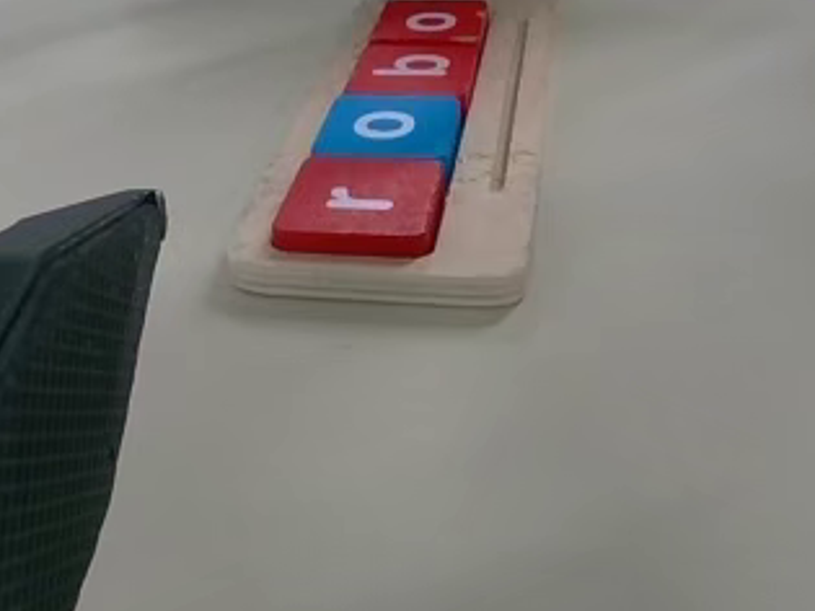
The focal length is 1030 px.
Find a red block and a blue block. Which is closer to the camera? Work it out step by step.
Red block: at (373, 208), depth ≈ 19.8 cm
Blue block: at (368, 125), depth ≈ 22.9 cm
Comparison: 19.8 < 22.9
Closer to the camera: red block
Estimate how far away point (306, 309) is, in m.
0.189
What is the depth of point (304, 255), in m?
0.193
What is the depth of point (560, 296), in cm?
18.8
